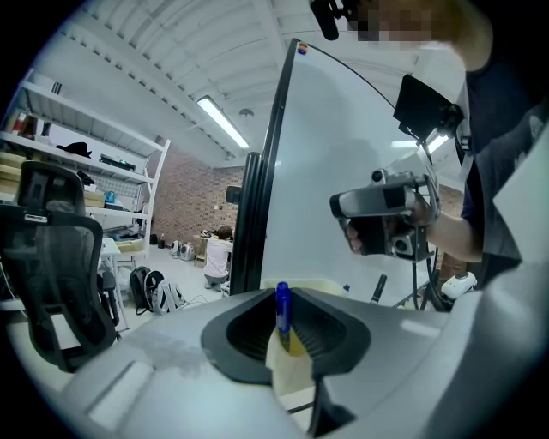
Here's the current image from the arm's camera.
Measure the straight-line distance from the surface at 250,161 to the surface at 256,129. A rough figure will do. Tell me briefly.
About 2.5 m.

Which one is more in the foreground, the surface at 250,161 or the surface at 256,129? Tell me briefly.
The surface at 250,161, by the look of it.

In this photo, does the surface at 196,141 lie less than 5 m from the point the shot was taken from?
yes

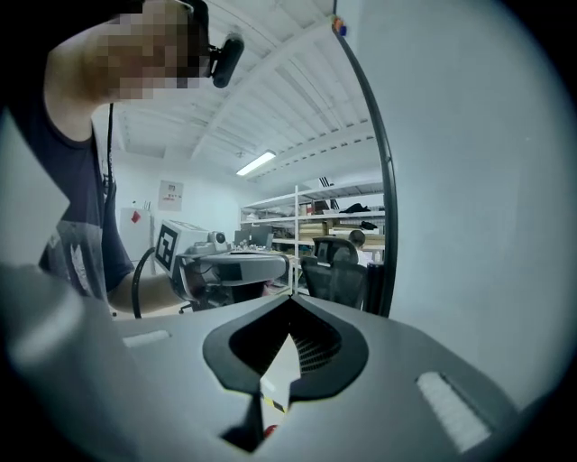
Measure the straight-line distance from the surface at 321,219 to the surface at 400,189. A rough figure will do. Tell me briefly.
About 2.0 m.

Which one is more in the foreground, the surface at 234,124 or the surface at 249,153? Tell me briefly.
The surface at 234,124, by the look of it.

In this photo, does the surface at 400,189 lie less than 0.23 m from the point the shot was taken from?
yes

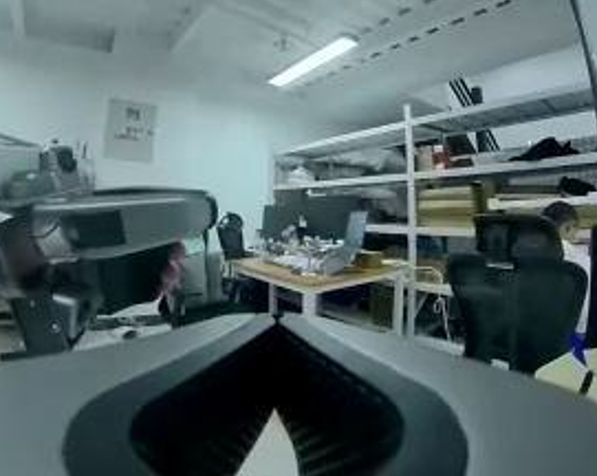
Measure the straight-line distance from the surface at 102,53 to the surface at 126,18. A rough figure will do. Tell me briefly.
About 0.4 m.

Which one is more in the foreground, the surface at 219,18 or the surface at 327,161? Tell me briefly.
The surface at 219,18, by the look of it.

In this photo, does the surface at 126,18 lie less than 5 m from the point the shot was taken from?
yes

